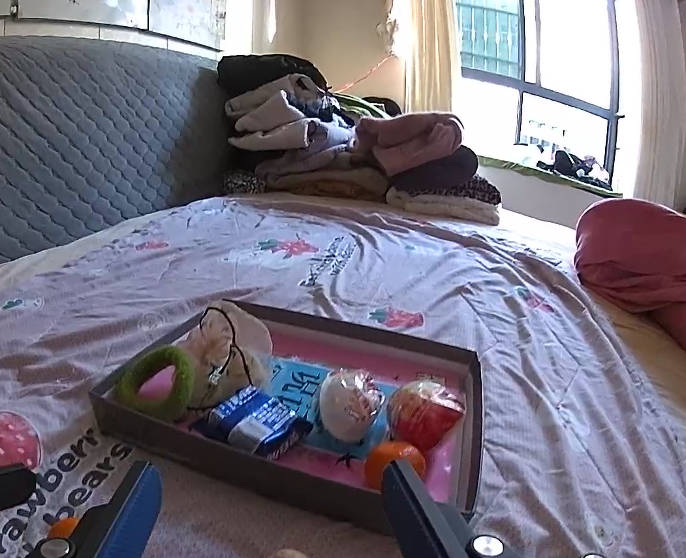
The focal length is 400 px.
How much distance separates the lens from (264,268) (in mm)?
640

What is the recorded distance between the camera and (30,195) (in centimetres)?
69.2

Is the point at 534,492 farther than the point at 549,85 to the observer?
No

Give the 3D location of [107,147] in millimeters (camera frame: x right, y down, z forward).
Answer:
(-611, -391, 920)

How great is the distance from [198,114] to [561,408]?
1408mm

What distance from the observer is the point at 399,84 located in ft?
8.568

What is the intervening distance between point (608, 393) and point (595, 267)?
0.474m

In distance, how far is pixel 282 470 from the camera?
224 millimetres

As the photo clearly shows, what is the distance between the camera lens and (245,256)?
2.254ft

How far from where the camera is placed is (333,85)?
8.846 feet

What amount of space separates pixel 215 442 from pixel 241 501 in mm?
44

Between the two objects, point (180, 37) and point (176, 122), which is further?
point (180, 37)

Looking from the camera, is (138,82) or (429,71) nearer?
(138,82)

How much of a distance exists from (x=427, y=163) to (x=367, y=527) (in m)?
1.204

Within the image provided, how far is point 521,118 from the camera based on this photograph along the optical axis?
307.5 centimetres

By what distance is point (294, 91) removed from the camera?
1416 millimetres

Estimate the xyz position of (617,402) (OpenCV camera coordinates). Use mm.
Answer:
(333, 120, 378)

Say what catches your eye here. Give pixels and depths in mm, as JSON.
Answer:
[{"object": "grey tray", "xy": [265, 472], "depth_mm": 228}]
